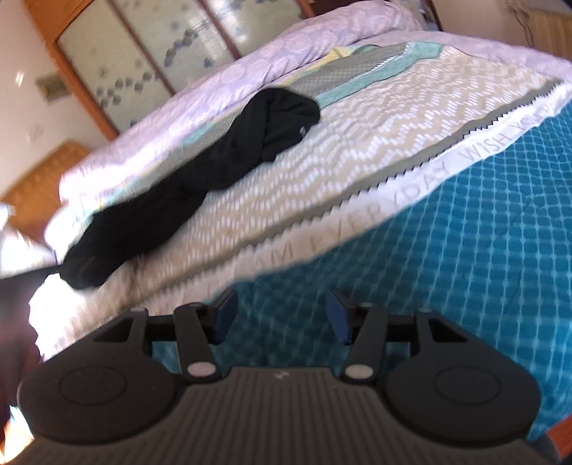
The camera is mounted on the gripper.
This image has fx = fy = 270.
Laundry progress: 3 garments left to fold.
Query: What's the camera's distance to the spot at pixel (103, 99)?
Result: 171.6 cm
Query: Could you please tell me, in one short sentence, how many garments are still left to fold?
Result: There are 3 garments left to fold.
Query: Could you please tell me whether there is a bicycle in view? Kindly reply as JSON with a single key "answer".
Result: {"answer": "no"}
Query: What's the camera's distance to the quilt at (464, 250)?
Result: 14.5 cm
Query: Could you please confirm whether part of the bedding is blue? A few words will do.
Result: Yes, part is blue.
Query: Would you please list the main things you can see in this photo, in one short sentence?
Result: I can see a bed with a striped quilt, pale lilac bedding, a dark piece of clothing or cloth, patterned panels behind the bed, and a black gripper.
